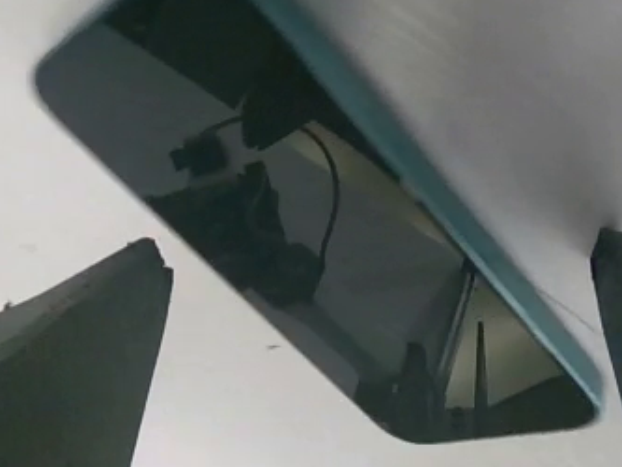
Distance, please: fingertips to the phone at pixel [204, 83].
2.0 inches
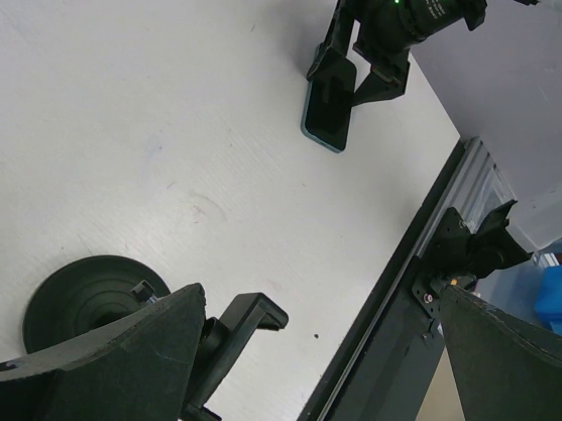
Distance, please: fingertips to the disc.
9.9 inches
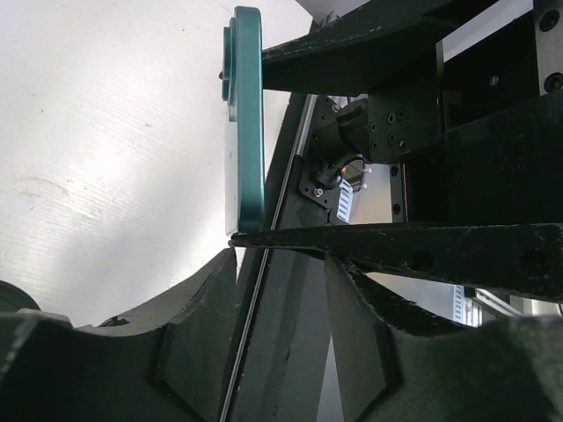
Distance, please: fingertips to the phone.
3.0 inches
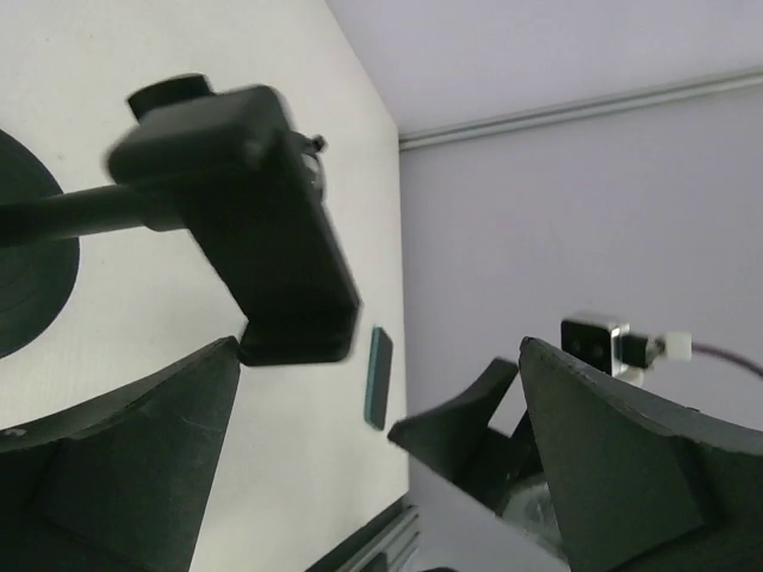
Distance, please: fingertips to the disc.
7.3 inches
